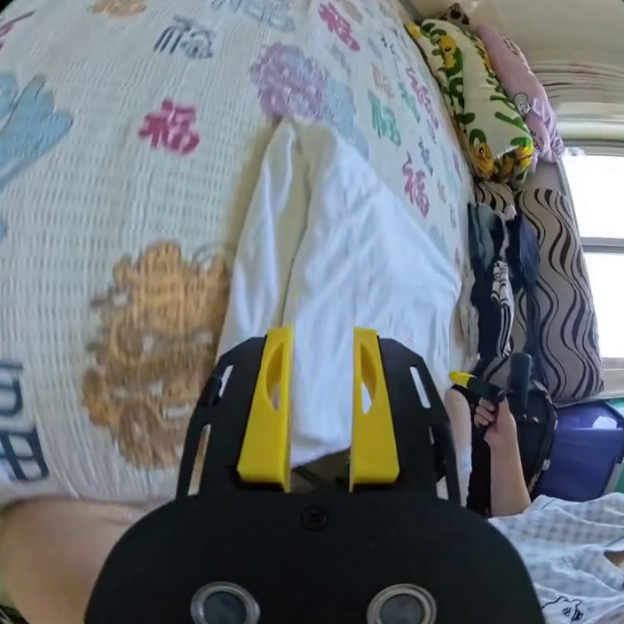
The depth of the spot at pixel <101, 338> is 5.2 inches.
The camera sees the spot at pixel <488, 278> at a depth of 27.3 inches.
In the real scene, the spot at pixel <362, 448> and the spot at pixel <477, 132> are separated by 58.8 inches, point to point.
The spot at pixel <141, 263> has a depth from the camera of 6.0 inches.
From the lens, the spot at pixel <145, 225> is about 6.0 inches away.
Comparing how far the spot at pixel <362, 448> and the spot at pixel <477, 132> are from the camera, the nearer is the spot at pixel <362, 448>.
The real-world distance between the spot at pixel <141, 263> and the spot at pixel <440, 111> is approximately 48.1 inches.
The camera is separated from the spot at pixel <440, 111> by 30.3 inches.
